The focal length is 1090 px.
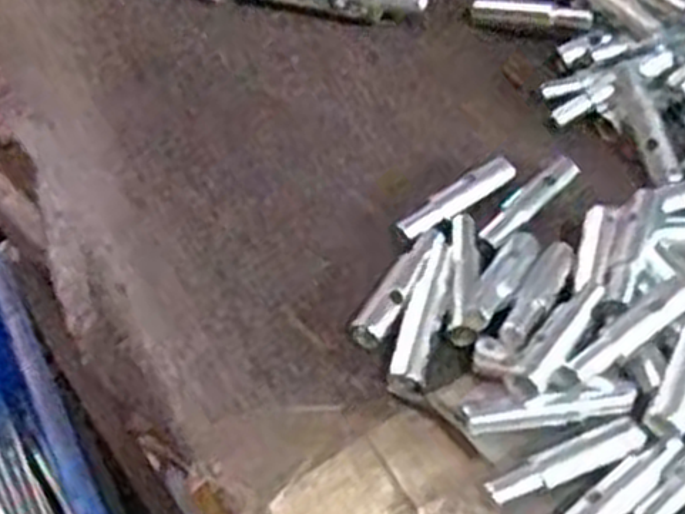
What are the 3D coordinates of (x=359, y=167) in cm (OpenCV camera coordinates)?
(0.7, -3.5, 42.4)

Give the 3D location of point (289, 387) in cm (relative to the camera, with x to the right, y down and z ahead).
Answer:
(-1.7, 4.2, 34.9)

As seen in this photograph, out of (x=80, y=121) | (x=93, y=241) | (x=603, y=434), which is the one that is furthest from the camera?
(x=80, y=121)

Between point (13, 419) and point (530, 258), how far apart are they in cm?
40.0

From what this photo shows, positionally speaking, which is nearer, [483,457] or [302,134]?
[483,457]

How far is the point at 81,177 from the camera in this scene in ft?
1.274

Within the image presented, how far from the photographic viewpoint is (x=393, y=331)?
352mm

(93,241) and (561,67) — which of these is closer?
(93,241)

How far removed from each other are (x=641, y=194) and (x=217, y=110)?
0.167 metres

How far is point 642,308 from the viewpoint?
1.128 feet

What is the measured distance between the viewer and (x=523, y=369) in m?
0.326

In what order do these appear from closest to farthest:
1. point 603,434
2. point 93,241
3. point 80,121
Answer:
point 603,434
point 93,241
point 80,121

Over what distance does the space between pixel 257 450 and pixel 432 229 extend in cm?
10.3

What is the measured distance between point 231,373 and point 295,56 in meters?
0.162

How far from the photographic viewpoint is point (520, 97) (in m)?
0.440

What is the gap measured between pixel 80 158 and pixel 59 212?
0.038 metres

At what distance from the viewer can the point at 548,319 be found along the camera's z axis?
0.340 m

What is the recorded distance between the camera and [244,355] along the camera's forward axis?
1.170 ft

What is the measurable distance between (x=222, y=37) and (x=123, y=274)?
0.137 meters

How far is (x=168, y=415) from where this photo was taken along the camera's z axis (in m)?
0.343

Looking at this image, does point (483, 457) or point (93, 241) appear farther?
point (93, 241)

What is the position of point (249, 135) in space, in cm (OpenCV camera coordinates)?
(-3.6, -4.7, 42.7)

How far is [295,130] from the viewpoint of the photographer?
0.432m
